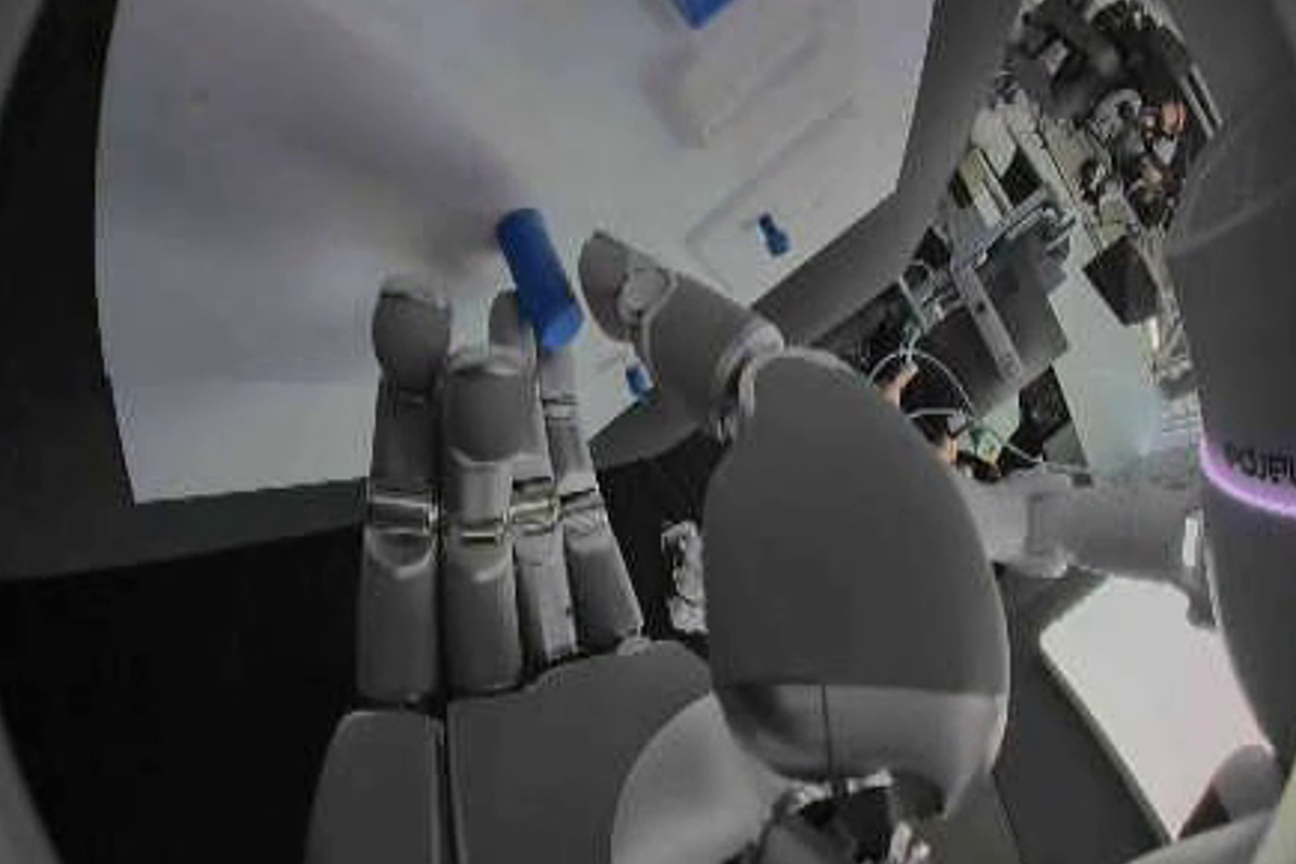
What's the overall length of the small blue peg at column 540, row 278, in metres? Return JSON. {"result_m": 0.043}
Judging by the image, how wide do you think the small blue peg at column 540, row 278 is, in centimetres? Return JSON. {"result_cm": 1.7}
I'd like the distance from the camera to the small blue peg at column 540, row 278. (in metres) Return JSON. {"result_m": 0.116}
